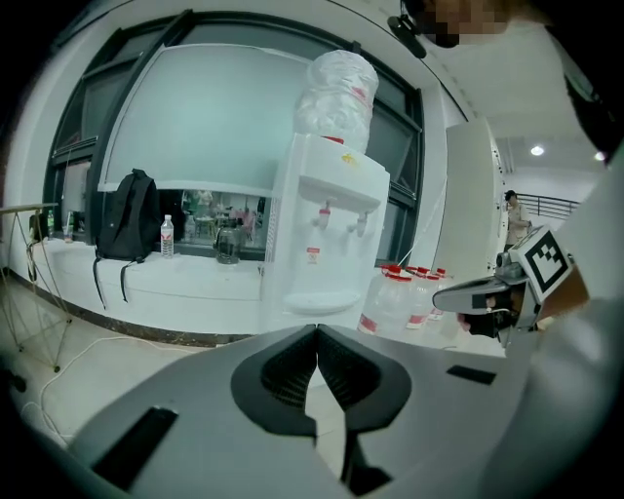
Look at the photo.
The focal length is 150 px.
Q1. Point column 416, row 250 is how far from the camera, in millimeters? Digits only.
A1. 1225

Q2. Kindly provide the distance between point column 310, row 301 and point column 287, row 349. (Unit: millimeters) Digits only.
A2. 302

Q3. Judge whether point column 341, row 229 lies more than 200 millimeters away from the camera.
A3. Yes

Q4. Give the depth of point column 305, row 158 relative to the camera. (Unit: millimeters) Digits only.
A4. 284

